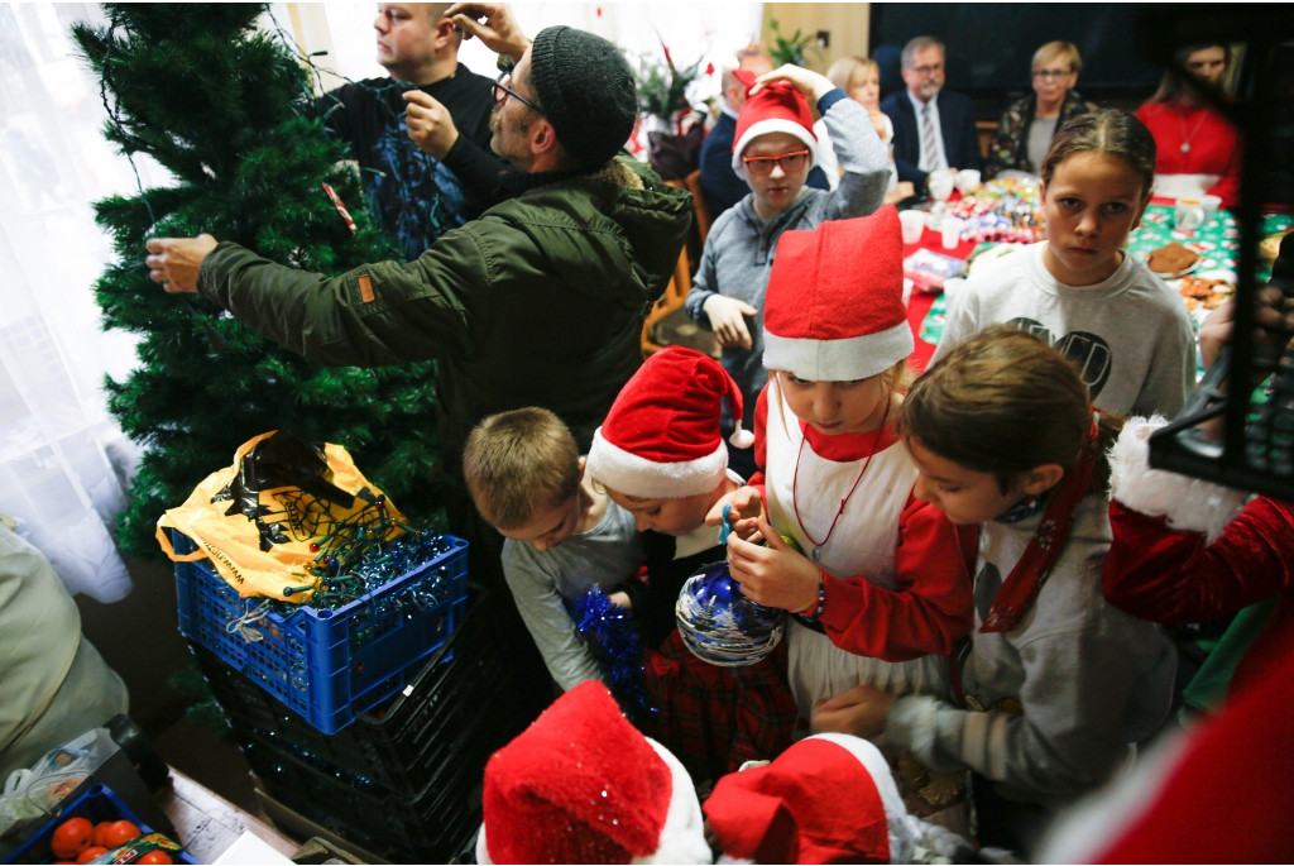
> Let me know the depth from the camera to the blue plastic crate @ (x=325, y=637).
144.8 centimetres
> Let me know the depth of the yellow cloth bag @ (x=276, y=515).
162.1 centimetres
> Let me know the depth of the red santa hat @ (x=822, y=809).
96.2 centimetres
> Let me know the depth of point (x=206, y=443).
183.1 centimetres
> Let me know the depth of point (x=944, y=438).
105.7 centimetres
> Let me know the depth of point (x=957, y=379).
104.8 centimetres
